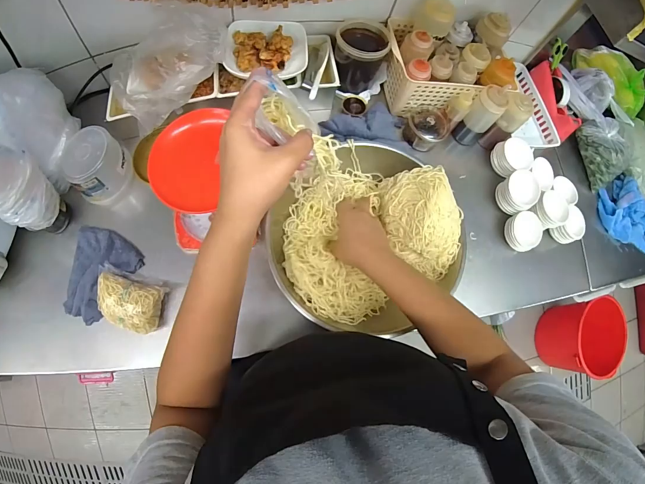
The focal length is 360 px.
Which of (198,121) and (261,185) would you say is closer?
(261,185)

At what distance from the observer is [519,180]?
2.068 ft

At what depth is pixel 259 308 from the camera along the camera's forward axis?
608mm

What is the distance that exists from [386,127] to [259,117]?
424 mm

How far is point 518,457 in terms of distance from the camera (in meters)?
0.17

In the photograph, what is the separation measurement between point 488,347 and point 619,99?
95.0 centimetres

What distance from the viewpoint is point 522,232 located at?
636 millimetres

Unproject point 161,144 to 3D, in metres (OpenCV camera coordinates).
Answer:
(-0.232, -0.144, 0.473)

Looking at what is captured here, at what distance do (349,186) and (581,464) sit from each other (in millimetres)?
515

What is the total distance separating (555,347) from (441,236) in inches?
45.98

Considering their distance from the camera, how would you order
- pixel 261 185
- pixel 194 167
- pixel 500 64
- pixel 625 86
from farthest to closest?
pixel 625 86 → pixel 500 64 → pixel 194 167 → pixel 261 185

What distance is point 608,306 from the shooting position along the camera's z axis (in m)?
1.13

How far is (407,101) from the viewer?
0.64 meters

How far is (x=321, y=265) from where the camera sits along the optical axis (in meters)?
0.54

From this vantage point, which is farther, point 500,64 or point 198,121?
point 500,64

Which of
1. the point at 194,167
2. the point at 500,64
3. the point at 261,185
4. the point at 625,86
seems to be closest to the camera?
the point at 261,185

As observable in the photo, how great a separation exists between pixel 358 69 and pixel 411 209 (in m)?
0.32

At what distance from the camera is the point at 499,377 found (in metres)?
0.32

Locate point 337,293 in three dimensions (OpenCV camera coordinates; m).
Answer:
(0.023, 0.076, 0.538)

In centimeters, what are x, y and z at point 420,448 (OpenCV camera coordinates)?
(6.2, 13.2, 19.9)

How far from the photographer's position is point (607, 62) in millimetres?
725

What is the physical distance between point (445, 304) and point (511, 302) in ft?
1.12

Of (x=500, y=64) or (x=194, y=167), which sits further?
(x=500, y=64)
